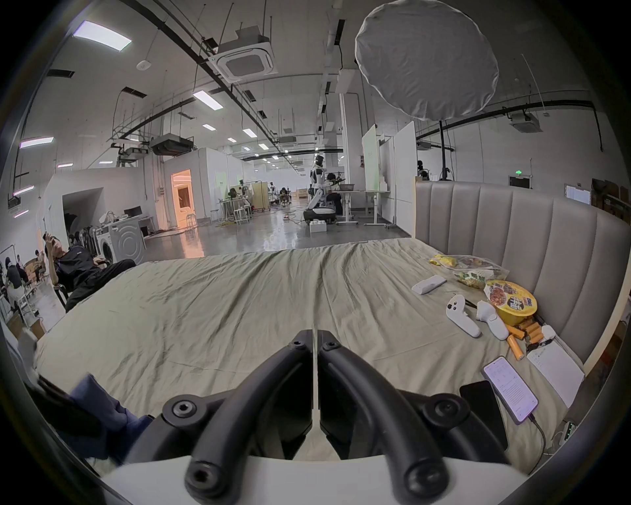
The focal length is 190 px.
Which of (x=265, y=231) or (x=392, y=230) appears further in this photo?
(x=265, y=231)

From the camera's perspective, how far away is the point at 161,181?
5219 mm

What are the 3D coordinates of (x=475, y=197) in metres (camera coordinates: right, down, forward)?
(0.609, -0.211, 0.524)

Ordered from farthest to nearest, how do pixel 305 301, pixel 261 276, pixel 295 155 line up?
1. pixel 295 155
2. pixel 261 276
3. pixel 305 301

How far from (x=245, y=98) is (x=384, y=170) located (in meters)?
5.581

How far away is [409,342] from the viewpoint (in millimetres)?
350

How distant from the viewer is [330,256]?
2.847ft

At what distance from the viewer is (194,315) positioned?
471 millimetres

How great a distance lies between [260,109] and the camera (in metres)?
5.485

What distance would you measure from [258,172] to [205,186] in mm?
2102

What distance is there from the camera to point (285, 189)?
651.0 centimetres

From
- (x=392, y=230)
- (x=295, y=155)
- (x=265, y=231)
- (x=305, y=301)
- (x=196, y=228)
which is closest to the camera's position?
(x=305, y=301)

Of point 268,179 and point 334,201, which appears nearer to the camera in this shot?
point 334,201

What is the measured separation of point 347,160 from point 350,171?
1.138 feet

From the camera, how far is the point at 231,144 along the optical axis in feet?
20.862

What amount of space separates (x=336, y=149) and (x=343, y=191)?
3.410 m

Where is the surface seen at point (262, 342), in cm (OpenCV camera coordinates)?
(-12.3, 20.5, 38.7)

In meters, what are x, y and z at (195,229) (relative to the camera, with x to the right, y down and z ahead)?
(-3.890, -0.736, 5.183)

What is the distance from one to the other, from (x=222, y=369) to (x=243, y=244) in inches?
126.62

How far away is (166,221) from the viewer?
5.596 metres

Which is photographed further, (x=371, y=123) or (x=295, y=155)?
(x=295, y=155)

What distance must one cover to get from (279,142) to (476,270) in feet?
25.146

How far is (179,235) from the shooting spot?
4.716 m
